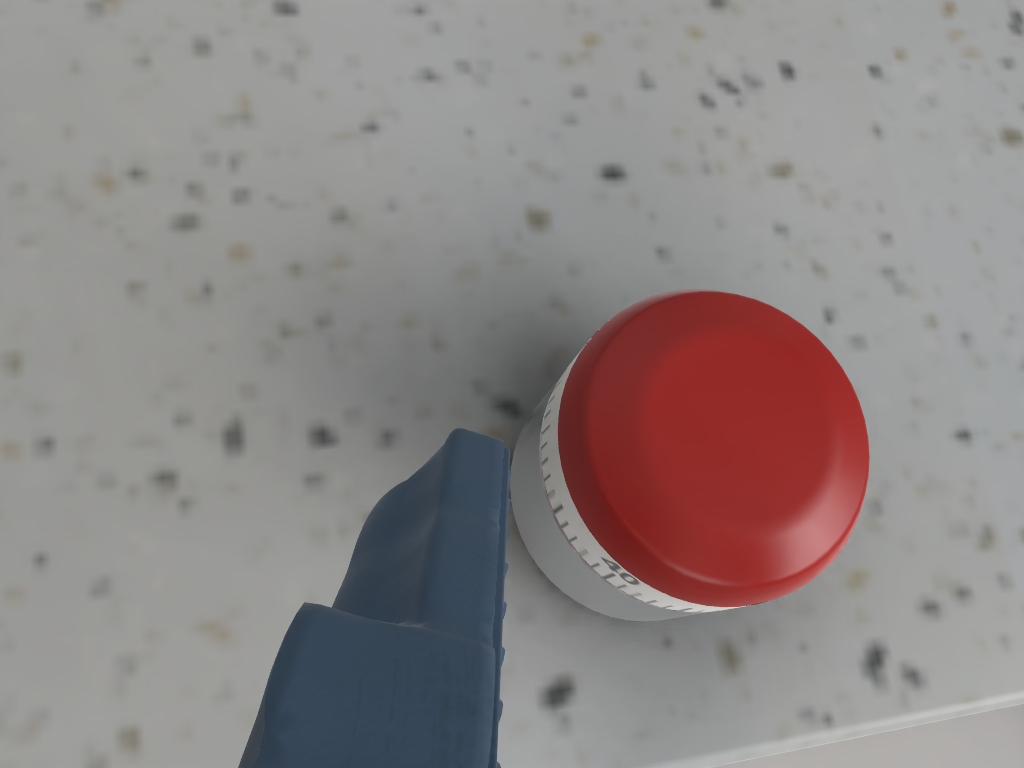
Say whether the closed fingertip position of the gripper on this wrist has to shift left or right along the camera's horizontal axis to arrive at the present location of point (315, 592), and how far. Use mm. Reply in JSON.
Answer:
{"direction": "left", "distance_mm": 39}

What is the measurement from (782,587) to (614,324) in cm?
5.7

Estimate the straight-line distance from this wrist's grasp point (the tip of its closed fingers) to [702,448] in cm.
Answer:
4.5

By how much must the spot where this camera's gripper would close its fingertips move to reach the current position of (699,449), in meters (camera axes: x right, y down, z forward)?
(0.038, -0.012, 0.020)

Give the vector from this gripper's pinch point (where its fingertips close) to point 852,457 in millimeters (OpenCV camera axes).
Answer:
(68, -10, 27)

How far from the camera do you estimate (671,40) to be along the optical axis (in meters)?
0.272

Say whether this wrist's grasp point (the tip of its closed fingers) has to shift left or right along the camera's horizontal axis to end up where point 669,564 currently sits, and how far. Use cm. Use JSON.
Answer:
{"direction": "right", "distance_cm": 3.2}

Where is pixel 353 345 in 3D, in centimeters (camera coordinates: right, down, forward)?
(-3.8, -0.9, 22.7)

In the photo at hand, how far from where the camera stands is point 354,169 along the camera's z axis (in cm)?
24.0

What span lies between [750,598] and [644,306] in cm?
5.7

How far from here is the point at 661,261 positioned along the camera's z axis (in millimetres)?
250

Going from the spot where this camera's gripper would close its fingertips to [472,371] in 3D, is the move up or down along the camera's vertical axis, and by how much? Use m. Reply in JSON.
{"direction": "up", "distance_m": 0.026}

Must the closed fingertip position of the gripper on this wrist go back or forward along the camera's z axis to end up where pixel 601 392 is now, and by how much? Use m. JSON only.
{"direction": "forward", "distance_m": 0.022}

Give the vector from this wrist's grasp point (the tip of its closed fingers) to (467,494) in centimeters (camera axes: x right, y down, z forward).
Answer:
(-0.1, -0.9, -2.6)

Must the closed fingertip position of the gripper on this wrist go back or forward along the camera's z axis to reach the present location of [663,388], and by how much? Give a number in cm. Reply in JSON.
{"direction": "forward", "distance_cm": 2.2}

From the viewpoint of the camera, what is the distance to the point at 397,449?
8.71 inches

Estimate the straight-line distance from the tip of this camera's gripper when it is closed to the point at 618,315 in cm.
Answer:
5.6

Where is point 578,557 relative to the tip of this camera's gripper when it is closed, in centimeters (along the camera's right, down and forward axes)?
(1.8, 1.1, 3.9)

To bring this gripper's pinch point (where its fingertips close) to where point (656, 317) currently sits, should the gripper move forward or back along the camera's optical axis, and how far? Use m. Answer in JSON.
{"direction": "forward", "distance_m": 0.029}

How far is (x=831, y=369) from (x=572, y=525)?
0.190 feet
